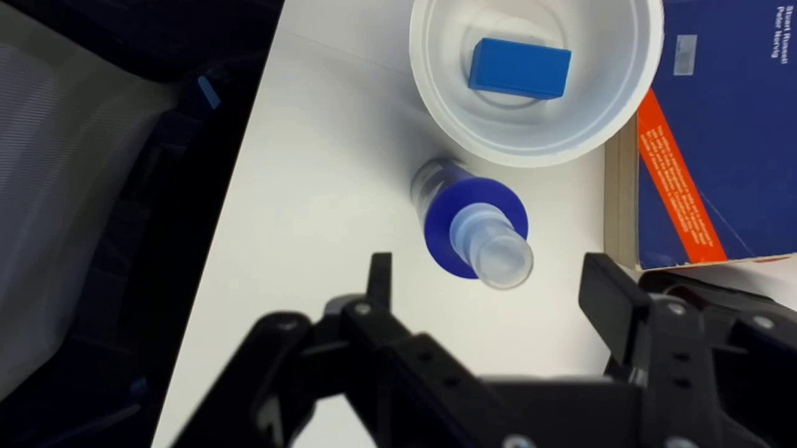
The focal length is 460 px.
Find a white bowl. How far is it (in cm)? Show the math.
Pixel: (429, 80)
Opposite edges: (416, 84), (650, 84)
Apparent size = 650 - 416 = 234 px
Actual size ~ 14.8 cm
Depth = focal length * actual size / apparent size = 460 * 14.8 / 234 = 29.1 cm
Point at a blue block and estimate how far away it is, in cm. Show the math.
Pixel: (520, 68)
Opposite edges: (471, 62), (566, 76)
Apparent size = sqrt((566 - 471)**2 + (76 - 62)**2) = 96 px
Actual size ~ 6.4 cm
Depth = focal length * actual size / apparent size = 460 * 6.4 / 96 = 30.7 cm
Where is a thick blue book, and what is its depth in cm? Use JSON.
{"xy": [735, 155], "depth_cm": 31.4}
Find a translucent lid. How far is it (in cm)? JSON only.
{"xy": [500, 257], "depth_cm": 18.1}
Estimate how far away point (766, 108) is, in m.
0.309
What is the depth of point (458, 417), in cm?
7.6
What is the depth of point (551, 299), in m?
0.380
